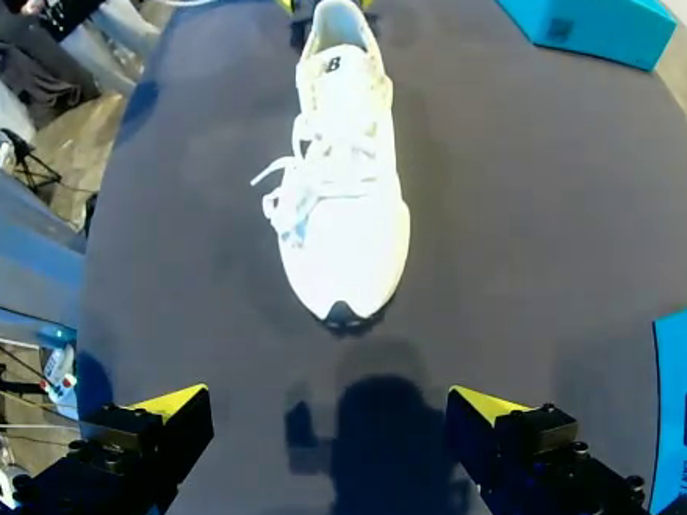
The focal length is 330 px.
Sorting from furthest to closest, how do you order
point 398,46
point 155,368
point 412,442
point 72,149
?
point 72,149 > point 398,46 > point 155,368 > point 412,442

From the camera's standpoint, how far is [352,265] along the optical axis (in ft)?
0.72

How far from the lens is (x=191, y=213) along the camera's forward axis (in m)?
0.32

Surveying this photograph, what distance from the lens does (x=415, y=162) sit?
1.010 ft

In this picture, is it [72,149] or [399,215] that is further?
[72,149]

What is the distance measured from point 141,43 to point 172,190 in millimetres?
1440

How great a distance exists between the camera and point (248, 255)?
0.970ft

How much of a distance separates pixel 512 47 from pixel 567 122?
149mm

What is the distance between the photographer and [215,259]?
0.980ft

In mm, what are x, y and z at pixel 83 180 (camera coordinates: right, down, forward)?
(-1505, -471, 1445)

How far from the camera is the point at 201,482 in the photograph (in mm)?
229

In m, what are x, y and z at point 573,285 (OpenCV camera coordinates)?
(0.213, 0.023, 0.250)

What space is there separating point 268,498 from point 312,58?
395mm

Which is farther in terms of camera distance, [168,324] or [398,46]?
[398,46]

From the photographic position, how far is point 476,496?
7.99 inches

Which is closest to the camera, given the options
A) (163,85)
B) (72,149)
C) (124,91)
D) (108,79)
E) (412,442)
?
(412,442)

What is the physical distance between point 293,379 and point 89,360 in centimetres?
24.8

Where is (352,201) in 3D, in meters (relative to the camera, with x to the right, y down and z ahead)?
(0.007, -0.038, 0.222)

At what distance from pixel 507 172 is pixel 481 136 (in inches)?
1.94

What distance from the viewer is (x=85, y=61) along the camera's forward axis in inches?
38.88

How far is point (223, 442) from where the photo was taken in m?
0.24

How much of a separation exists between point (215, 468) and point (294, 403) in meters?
0.10
